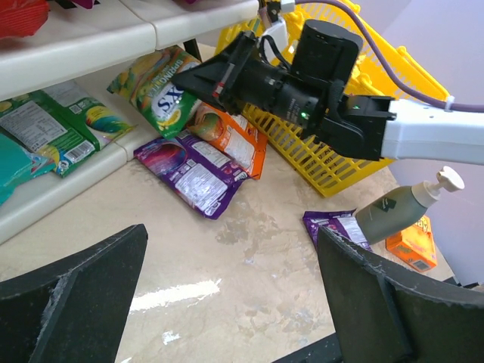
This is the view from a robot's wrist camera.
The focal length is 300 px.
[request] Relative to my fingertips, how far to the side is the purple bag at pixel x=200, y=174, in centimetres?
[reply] left: 6 cm
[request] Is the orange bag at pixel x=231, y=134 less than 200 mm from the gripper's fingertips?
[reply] no
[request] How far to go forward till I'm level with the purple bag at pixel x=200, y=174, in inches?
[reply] 9 in
